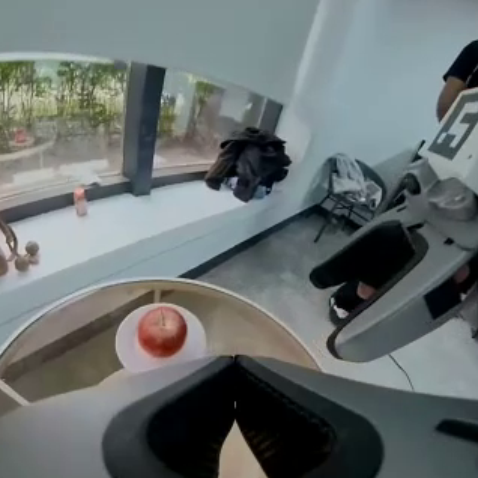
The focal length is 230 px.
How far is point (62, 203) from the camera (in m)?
0.739
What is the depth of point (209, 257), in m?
1.241
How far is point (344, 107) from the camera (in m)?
1.515
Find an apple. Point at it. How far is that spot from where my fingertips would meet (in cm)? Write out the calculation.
Where the fingertips would meet: pixel (251, 352), depth: about 11.0 cm
Apple: pixel (161, 331), depth: about 34.3 cm
Ahead = object depth - fingertip depth = 34.3 - 11.0 = 23.3 cm
Right of the fingertips: about -12.7 cm
Down from the fingertips: about 8.0 cm
Distance = sqrt(ahead^2 + right^2 + down^2) = sqrt(23.3^2 + (-12.7)^2 + 8.0^2) = 27.7 cm
